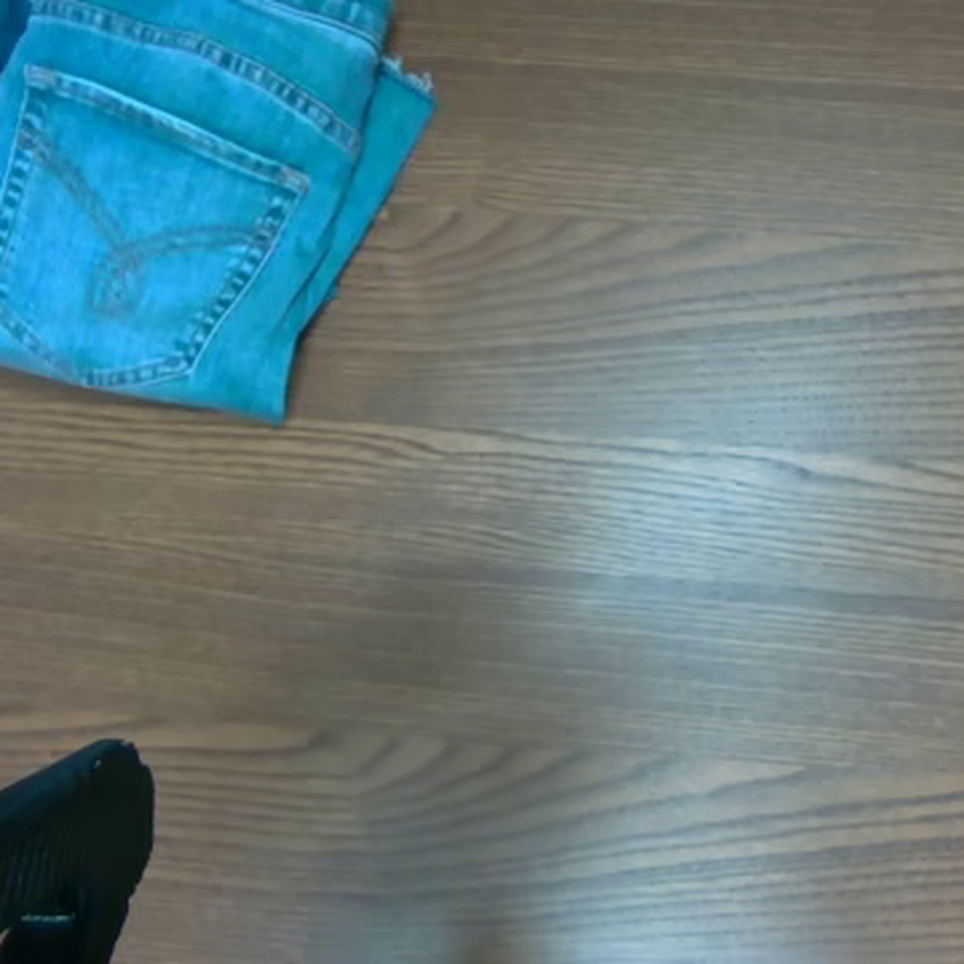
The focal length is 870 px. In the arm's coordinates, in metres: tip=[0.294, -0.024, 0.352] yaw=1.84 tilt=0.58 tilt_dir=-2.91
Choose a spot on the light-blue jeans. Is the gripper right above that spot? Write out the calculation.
Light-blue jeans: at (124, 199)
Going straight down, the gripper lands at: (546, 634)
Error right in the picture ≈ -0.208 m
Error up in the picture ≈ 0.208 m
Picture right, in the arm's axes = (cos(yaw), sin(yaw)) = (cos(1.84), sin(1.84)) = (-0.266, 0.964)
Picture up, in the arm's axes = (-sin(yaw), cos(yaw)) = (-0.964, -0.266)
Move = error right · picture right + error up · picture up = -0.208 · (-0.266, 0.964) + 0.208 · (-0.964, -0.266) = (-0.145, -0.256) m
Goal = tip + move = (0.294, -0.024) + (-0.145, -0.256) = (0.149, -0.280) m
Length of the move = √((-0.145)² + (-0.256)²) = 0.294 m
Lined up (within 0.02 m)? 0.294 ≥ 0.02, so no
